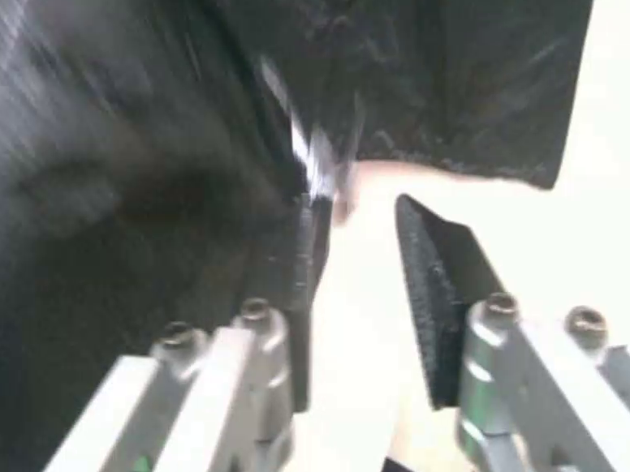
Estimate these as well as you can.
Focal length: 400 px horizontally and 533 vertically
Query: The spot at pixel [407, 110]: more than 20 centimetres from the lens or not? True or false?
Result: true
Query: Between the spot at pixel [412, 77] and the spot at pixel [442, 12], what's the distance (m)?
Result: About 0.047 metres.
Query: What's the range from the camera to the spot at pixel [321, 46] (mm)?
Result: 329 millimetres, roughly.
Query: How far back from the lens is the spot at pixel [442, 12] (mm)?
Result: 293 millimetres.
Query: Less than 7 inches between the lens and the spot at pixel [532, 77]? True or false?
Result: false
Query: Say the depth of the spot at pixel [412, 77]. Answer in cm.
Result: 32.8 centimetres.
